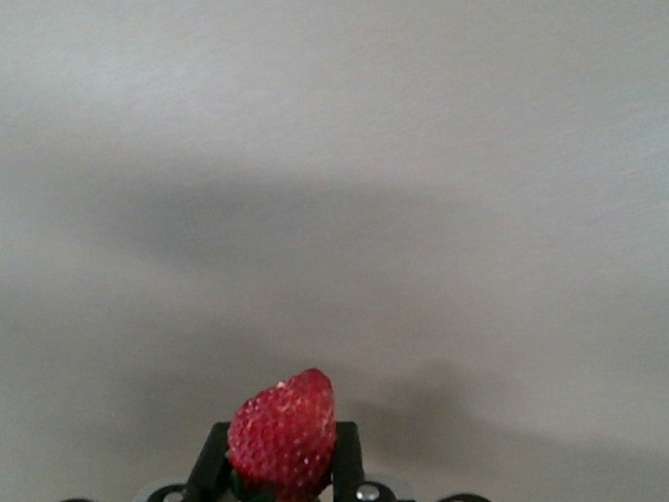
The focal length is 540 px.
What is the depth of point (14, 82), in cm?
24.0
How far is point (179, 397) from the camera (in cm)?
22.9
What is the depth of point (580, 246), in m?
0.18
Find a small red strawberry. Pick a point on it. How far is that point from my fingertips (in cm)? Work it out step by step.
Where the fingertips would meet: pixel (284, 451), depth: about 16.4 cm
Small red strawberry: pixel (281, 434), depth: about 12.9 cm
Forward = object depth - fingertip depth = 12.9 - 16.4 = -3.5 cm
Right of the fingertips: about 0.1 cm
Down from the fingertips: about -1.7 cm
Total distance = sqrt(forward^2 + right^2 + down^2) = sqrt((-3.5)^2 + 0.1^2 + (-1.7)^2) = 3.9 cm
